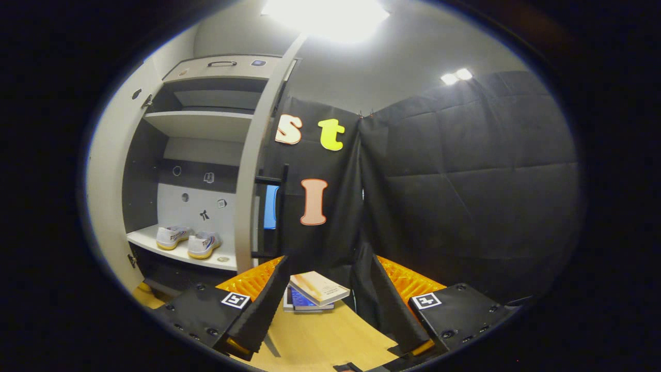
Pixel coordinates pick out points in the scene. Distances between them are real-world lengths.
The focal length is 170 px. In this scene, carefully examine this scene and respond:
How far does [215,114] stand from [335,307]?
94.7cm

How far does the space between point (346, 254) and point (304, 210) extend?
0.425m

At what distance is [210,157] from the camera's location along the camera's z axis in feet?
1.694

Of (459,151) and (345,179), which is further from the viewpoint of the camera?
(345,179)

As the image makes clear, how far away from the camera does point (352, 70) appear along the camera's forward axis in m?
0.981

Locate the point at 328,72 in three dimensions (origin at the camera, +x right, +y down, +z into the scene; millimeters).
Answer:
(-26, -1061, 995)

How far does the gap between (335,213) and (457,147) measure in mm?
785

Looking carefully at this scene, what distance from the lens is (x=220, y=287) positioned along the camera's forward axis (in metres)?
0.070

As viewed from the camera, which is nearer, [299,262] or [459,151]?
[459,151]

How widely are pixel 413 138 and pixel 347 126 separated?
54.1 cm

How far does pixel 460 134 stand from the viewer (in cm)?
47.0

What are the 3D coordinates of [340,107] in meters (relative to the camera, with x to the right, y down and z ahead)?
(0.060, -0.697, 1.090)

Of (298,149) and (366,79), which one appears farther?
(366,79)

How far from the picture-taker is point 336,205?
1016 millimetres

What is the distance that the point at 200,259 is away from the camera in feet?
0.964

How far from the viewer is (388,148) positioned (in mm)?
841

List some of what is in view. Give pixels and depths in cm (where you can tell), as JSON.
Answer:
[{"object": "wooden floor", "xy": [320, 341]}, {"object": "black booth wall", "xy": [465, 196], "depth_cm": 44.7}, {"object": "shoes", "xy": [173, 236]}]

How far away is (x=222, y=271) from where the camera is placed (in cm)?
49.7
